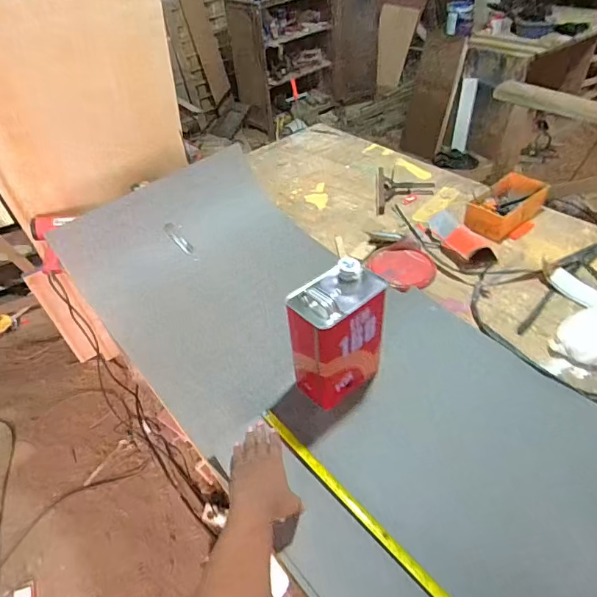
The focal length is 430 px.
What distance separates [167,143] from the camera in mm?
1411

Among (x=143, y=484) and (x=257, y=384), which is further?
(x=143, y=484)

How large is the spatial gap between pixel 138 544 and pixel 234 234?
114.8 cm

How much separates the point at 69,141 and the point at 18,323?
159.9 centimetres

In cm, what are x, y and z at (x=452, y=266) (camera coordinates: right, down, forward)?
(42.9, -8.9, 118.8)

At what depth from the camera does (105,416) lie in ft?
6.12

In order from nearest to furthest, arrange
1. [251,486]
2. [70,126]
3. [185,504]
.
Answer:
[251,486] < [70,126] < [185,504]

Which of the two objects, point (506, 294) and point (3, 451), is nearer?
point (506, 294)

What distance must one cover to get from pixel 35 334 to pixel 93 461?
97.0 cm

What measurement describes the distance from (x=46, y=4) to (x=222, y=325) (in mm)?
893

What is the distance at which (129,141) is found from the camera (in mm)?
1362

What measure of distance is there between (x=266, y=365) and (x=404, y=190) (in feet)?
2.81

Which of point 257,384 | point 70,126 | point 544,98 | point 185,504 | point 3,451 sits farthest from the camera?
point 544,98

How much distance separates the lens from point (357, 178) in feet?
5.20

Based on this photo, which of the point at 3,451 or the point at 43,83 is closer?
the point at 43,83

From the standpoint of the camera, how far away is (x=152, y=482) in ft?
5.43

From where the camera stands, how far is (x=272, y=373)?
0.93 m

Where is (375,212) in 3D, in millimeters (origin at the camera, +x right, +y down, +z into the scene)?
(251, -282, 1394)

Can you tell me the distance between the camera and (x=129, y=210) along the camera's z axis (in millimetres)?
1183

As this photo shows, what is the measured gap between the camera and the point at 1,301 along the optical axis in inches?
94.56

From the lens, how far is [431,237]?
4.123 ft

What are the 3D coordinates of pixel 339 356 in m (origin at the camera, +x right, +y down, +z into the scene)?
(0.073, 0.104, 0.767)

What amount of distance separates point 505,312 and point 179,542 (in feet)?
4.34
